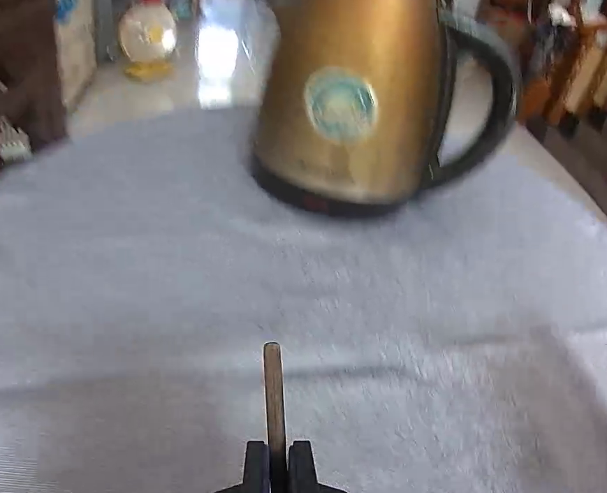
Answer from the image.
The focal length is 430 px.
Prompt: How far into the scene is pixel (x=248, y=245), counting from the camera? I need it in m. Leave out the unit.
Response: 0.319

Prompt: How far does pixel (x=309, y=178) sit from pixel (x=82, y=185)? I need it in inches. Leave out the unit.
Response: 7.8

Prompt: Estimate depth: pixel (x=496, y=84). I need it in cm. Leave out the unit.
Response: 31.3

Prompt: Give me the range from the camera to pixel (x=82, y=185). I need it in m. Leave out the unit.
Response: 0.347

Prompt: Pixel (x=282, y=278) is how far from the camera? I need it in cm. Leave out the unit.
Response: 29.9

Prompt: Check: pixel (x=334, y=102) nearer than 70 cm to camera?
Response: yes

